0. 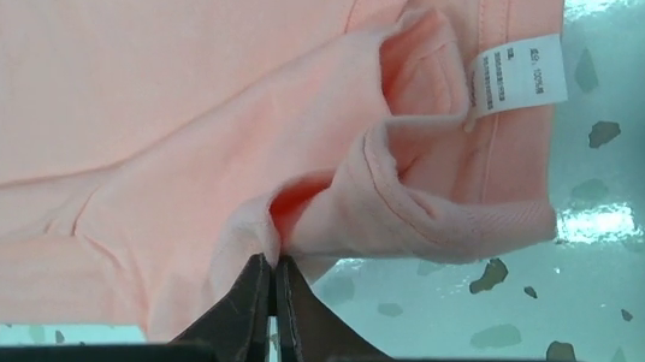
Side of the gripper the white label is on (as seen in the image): right
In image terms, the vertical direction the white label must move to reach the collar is down.
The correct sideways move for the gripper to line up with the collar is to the right.
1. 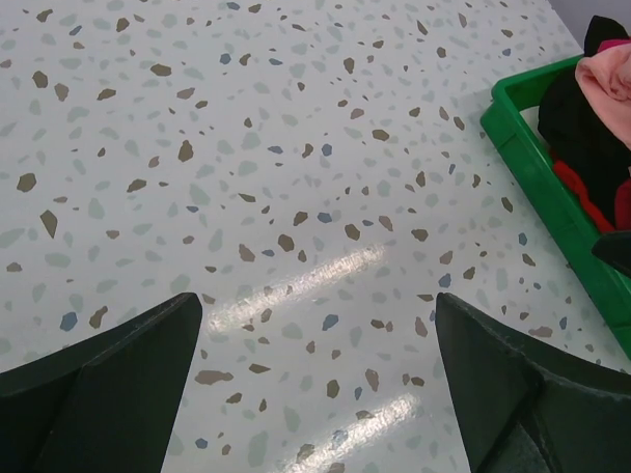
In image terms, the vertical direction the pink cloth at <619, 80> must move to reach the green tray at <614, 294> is down.
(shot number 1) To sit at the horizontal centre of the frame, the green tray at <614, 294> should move left.
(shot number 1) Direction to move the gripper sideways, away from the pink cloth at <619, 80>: left.
